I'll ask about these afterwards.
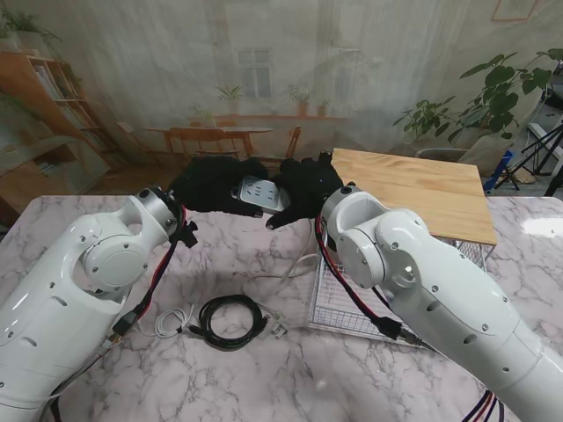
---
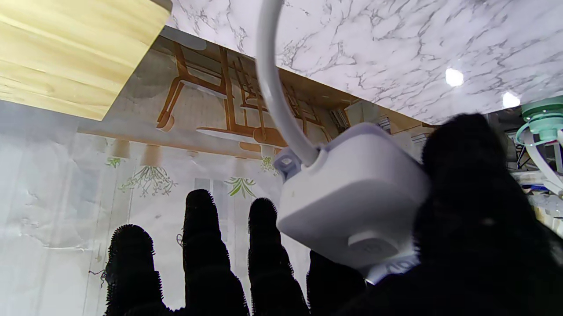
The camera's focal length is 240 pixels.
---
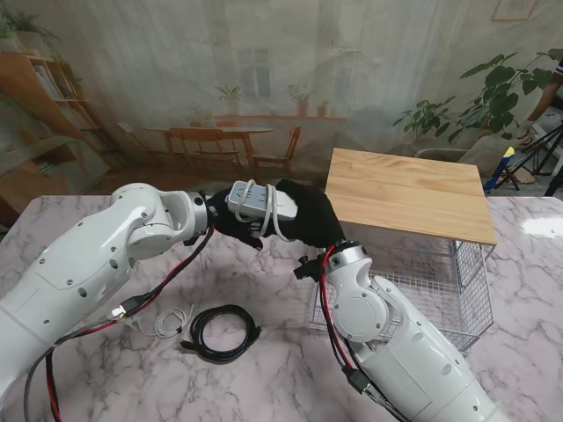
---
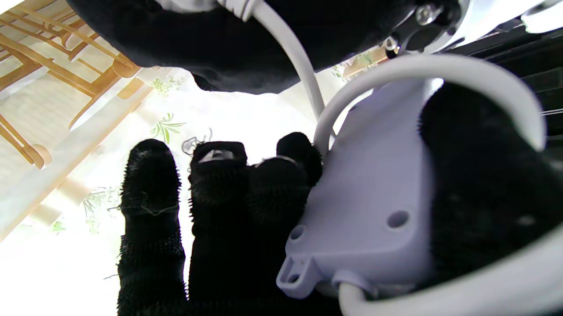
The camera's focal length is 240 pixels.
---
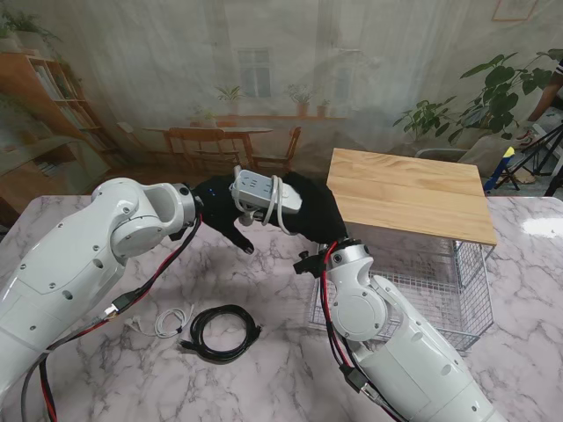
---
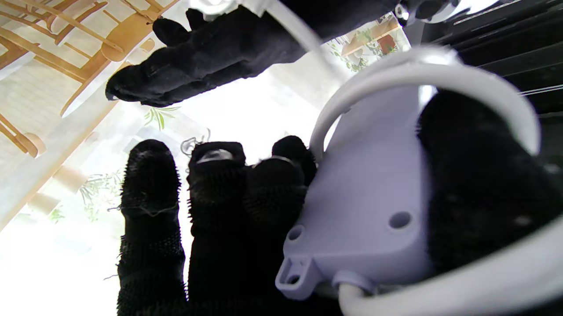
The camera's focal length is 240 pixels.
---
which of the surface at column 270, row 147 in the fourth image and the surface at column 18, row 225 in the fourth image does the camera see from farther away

The surface at column 270, row 147 in the fourth image

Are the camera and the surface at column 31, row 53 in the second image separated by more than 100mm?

Yes

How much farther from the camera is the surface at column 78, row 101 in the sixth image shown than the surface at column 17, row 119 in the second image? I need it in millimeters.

68mm

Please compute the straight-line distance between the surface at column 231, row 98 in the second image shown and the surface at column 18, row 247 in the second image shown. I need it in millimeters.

524mm

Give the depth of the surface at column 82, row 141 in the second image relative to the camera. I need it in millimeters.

458mm

